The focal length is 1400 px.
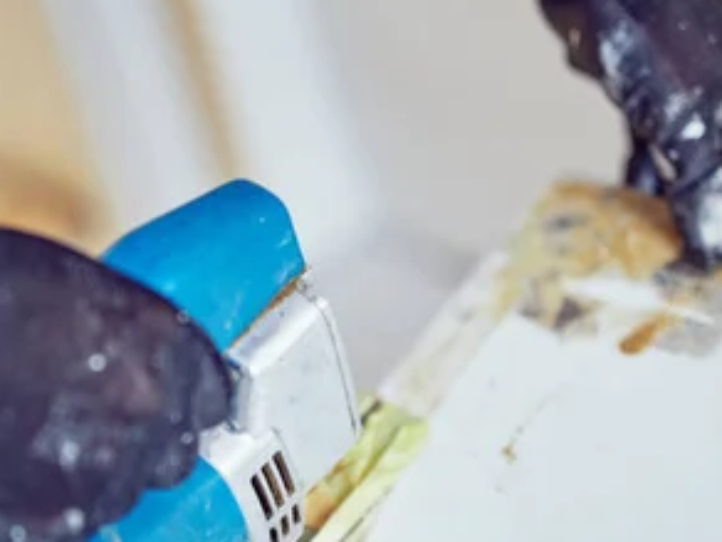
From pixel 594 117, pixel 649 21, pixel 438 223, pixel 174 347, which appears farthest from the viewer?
pixel 438 223

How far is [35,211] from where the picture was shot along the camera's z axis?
2064mm

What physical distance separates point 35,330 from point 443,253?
1.03 m

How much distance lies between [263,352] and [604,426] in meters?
0.25

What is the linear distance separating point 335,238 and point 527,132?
12.4 inches

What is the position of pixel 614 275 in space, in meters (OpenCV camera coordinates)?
(0.17, 0.00, 0.94)

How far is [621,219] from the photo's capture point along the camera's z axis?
0.98 m

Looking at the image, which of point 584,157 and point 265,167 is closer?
point 584,157

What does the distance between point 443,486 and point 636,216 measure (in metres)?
0.25

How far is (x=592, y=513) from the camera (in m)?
0.81

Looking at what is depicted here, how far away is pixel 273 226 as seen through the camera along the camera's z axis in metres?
0.72

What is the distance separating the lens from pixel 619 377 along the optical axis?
880mm

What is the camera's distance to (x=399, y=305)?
1.55 m

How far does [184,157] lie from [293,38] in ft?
0.77

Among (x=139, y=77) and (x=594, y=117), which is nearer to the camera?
(x=594, y=117)

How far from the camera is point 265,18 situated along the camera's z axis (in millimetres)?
1530

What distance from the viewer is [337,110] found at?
62.0 inches

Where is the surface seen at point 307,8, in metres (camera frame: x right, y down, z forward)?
(-0.06, -0.28, 1.51)

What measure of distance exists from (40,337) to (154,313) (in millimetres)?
62

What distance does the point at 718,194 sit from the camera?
0.91 metres

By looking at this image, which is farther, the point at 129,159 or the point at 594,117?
the point at 129,159

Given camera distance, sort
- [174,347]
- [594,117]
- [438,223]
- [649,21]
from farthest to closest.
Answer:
[438,223]
[594,117]
[649,21]
[174,347]

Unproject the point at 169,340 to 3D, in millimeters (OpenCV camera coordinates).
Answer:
(-84, 30, 615)
